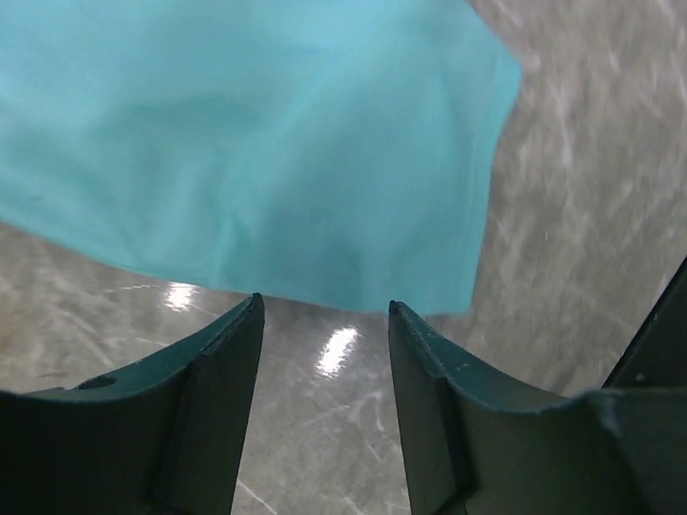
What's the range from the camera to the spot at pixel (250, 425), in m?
0.227
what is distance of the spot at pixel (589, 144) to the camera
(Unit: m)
0.219
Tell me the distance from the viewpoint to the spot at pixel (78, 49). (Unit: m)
0.189
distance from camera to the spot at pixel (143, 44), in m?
0.191
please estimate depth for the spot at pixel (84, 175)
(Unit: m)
0.197
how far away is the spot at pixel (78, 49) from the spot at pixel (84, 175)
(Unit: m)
0.056
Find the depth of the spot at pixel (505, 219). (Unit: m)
0.221
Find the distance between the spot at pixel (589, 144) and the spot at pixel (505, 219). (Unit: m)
0.059
